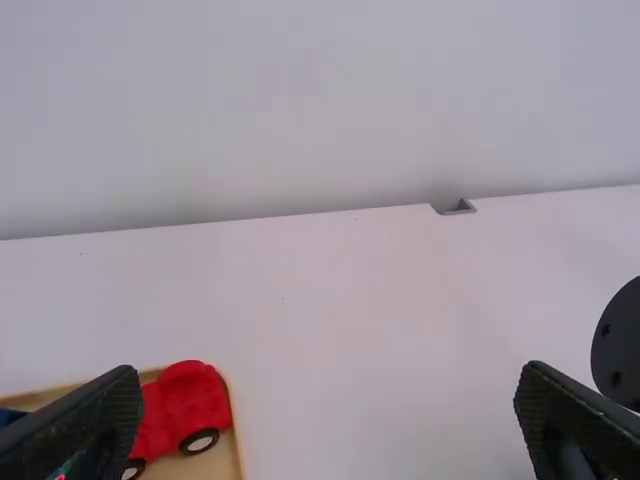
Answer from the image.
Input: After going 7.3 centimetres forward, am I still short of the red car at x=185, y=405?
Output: yes
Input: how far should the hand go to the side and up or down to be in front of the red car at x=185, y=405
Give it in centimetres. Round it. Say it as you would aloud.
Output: left by ten centimetres, down by fifteen centimetres
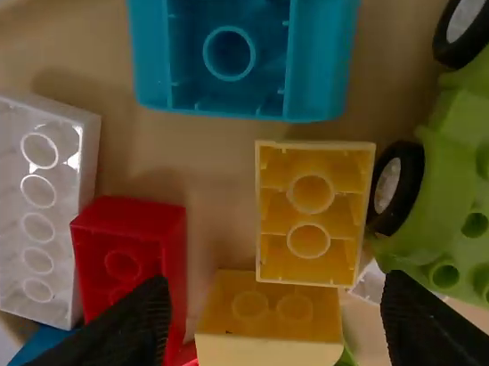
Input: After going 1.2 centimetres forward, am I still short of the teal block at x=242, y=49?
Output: yes
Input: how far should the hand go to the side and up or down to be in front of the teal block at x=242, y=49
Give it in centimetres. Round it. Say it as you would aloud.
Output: left by one centimetre, up by six centimetres
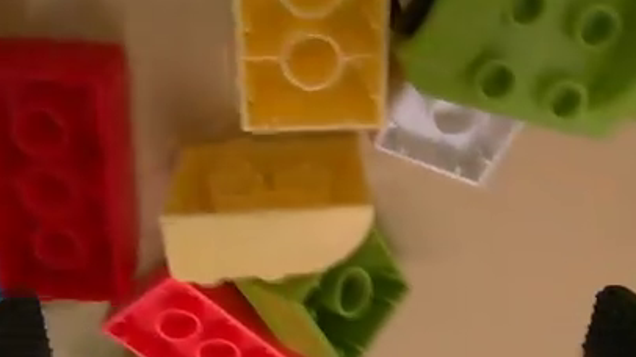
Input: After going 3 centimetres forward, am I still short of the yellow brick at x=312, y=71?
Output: yes
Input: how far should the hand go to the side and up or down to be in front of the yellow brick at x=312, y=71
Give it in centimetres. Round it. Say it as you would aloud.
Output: left by zero centimetres, up by two centimetres
